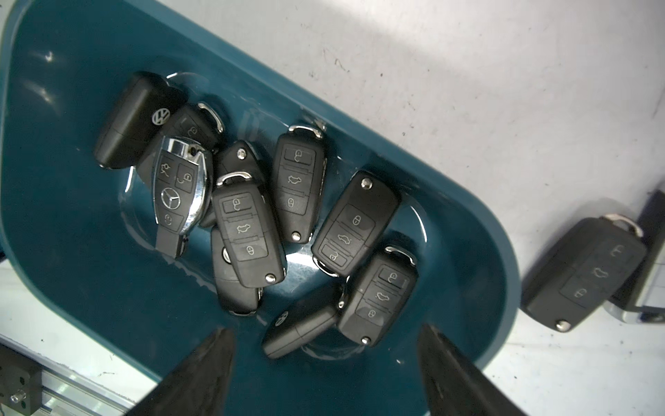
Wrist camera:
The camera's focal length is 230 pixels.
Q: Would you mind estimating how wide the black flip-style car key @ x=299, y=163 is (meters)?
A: ~0.032m
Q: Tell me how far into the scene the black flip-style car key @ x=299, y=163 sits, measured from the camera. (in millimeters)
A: ~137mm
